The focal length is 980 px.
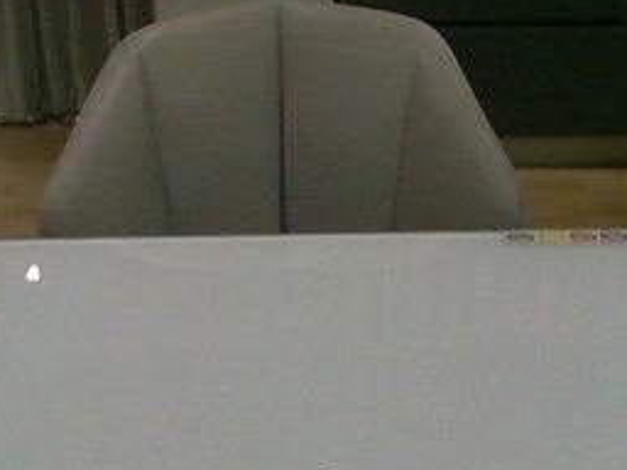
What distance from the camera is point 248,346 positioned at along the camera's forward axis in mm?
707

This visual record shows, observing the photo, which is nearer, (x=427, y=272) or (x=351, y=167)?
(x=427, y=272)

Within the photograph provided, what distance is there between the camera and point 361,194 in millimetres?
1013

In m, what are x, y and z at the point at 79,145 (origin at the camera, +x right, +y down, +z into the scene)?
(-0.224, -0.084, 0.943)

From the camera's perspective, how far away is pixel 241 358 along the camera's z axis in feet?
2.267

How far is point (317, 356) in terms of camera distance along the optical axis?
69.7 centimetres

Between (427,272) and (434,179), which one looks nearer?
(427,272)

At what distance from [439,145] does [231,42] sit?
232 mm

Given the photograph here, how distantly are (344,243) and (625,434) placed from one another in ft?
1.152

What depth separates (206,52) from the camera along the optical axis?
3.309ft

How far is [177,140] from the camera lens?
1.004m

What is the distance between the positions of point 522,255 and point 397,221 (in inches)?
6.83

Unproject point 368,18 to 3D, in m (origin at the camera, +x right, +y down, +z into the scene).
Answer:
(0.055, -0.217, 1.036)

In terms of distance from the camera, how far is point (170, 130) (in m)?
1.003

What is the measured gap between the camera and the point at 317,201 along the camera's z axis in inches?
39.87

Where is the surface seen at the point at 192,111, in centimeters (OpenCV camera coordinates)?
(-12.3, -12.2, 100.4)

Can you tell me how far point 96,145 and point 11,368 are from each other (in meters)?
0.325

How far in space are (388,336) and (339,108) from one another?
1.144ft

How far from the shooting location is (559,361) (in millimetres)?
697

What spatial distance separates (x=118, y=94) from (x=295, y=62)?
7.05 inches
